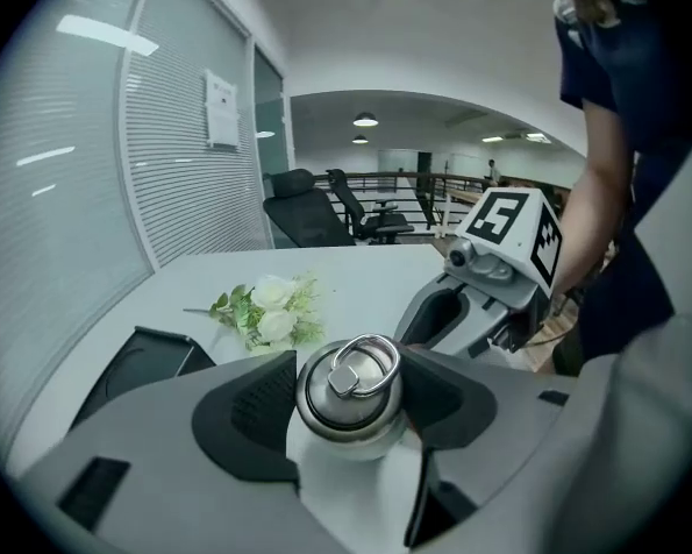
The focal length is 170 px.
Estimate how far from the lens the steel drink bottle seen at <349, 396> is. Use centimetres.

8 centimetres.

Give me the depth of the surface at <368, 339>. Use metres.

0.10 metres.

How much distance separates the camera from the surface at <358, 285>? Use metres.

0.37 metres.

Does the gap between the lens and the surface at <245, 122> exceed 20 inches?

Yep.

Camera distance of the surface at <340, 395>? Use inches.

3 inches.

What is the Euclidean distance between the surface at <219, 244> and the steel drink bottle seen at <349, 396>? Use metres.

1.16 metres.

